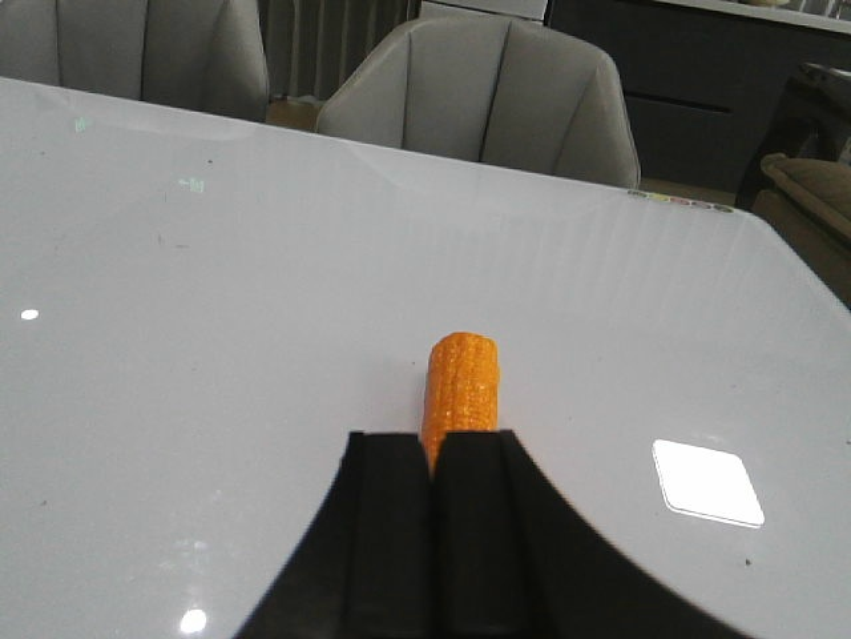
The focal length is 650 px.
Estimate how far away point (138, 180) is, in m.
0.654
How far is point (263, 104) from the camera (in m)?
1.047
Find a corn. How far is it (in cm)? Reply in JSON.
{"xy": [462, 385], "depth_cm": 36.1}
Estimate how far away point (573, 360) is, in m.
0.481
